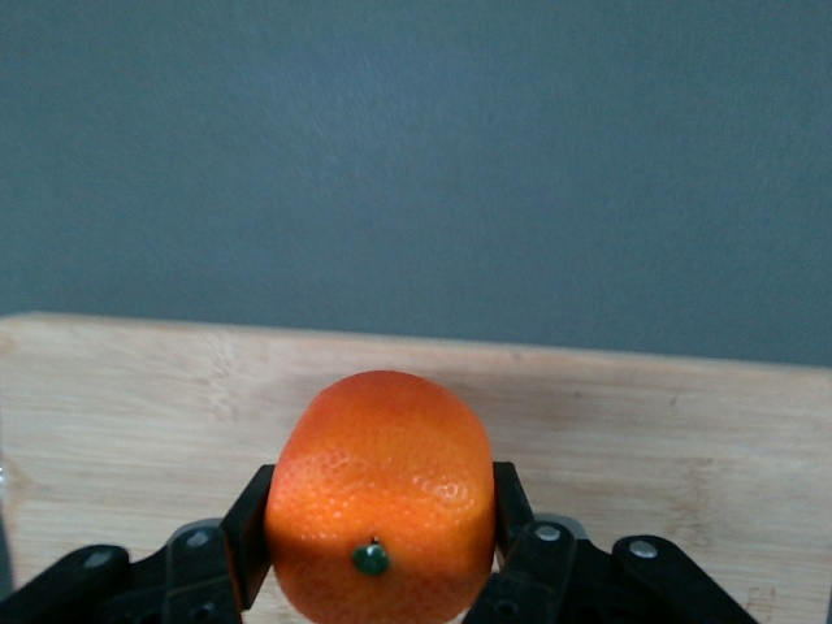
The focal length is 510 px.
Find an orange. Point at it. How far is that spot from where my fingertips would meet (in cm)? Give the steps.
Where the fingertips would meet: pixel (388, 508), depth ≈ 16.4 cm
Orange: pixel (380, 510), depth ≈ 12.2 cm
Ahead = object depth - fingertip depth = 12.2 - 16.4 = -4.2 cm
Right of the fingertips ≈ 0.1 cm
Down from the fingertips ≈ -1.6 cm
Distance = √(ahead² + right² + down²) = √((-4.2)² + 0.1² + (-1.6)²) = 4.5 cm
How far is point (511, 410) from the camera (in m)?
0.190
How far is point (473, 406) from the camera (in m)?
0.190
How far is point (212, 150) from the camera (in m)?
0.196
